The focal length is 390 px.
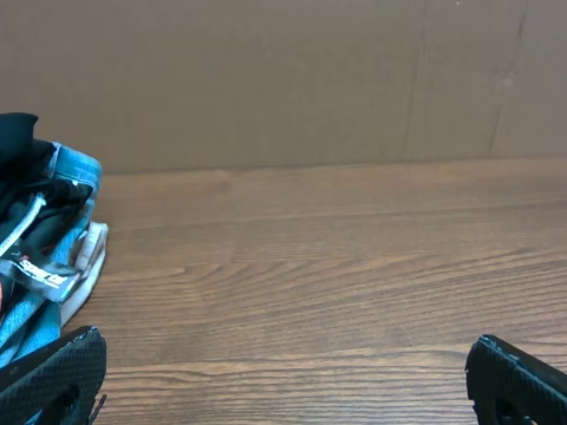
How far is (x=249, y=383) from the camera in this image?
27.9 centimetres

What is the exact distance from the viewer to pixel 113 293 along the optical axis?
14.50 inches

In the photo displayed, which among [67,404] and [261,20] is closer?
[67,404]

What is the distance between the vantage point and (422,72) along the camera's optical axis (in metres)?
0.56

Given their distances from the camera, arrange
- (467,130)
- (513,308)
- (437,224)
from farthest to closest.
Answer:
(467,130), (437,224), (513,308)

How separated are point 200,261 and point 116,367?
140 mm

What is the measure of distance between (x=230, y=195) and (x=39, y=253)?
0.28m

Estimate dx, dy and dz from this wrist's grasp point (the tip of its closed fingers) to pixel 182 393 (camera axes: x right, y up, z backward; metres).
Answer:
(-0.072, -0.095, -0.178)

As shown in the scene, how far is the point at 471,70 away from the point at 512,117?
0.365ft

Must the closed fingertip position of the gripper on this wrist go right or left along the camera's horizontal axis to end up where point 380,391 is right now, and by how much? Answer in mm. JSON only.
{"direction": "right", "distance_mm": 69}

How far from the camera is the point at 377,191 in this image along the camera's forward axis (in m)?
0.54

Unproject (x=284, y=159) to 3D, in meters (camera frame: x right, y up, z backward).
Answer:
(0.001, 0.084, -0.619)

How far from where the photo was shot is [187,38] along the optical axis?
1.707 ft

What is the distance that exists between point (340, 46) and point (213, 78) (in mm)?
185

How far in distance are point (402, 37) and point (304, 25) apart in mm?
138

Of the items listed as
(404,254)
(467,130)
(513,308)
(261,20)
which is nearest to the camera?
(513,308)

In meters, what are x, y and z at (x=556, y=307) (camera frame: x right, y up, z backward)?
(0.243, -0.085, -0.333)

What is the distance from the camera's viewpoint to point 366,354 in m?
0.30

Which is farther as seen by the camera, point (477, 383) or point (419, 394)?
point (419, 394)

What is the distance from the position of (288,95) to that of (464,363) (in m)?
0.42

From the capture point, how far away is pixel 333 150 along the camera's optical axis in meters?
0.61

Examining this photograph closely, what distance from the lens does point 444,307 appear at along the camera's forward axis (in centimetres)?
33.9

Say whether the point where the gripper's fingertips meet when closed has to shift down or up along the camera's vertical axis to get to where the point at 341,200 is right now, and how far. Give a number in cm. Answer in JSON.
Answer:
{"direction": "up", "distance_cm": 5.1}

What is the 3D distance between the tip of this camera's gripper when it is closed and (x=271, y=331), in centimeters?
23.7

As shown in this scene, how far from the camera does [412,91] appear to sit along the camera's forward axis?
0.57m

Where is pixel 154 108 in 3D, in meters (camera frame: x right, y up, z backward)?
(-0.191, 0.154, -0.568)

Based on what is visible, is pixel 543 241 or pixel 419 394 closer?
pixel 419 394
